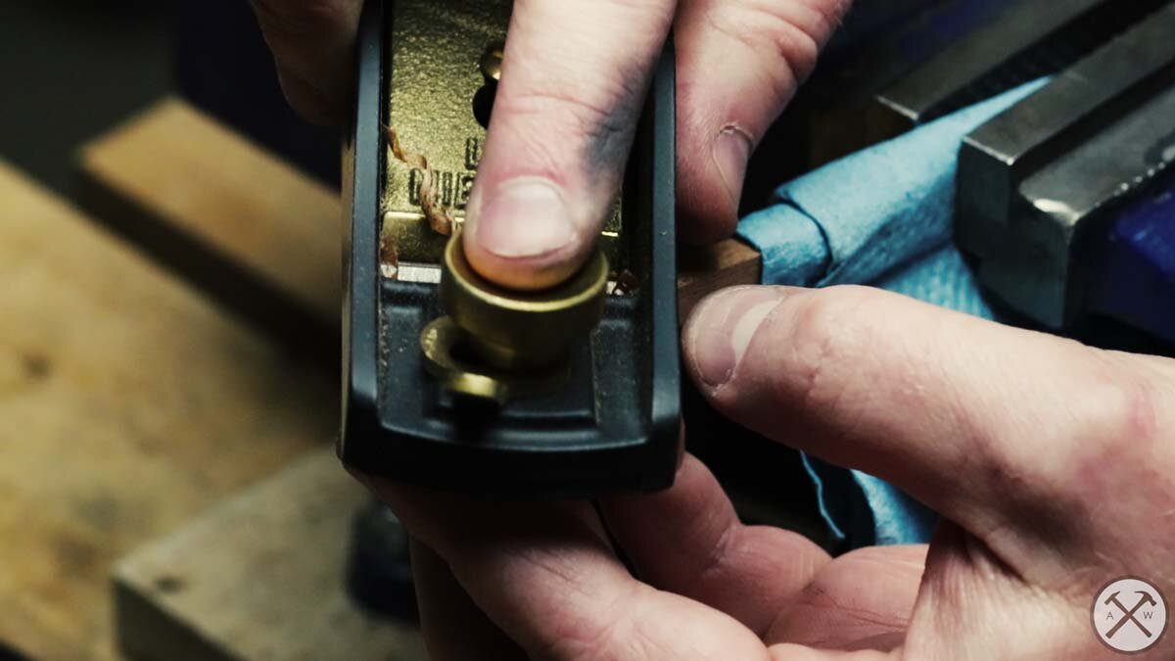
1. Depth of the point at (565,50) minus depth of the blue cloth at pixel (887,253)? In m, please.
Roughly -0.071 metres.
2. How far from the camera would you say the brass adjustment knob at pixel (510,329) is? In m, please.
Roughly 0.314 metres.
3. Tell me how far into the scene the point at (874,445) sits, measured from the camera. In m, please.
Roughly 0.339 metres.
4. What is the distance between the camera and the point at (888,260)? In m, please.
Roughly 0.405 metres.
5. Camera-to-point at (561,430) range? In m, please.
Roughly 0.327 metres.
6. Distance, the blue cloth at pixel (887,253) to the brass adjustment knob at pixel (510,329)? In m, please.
Roughly 0.111 metres.
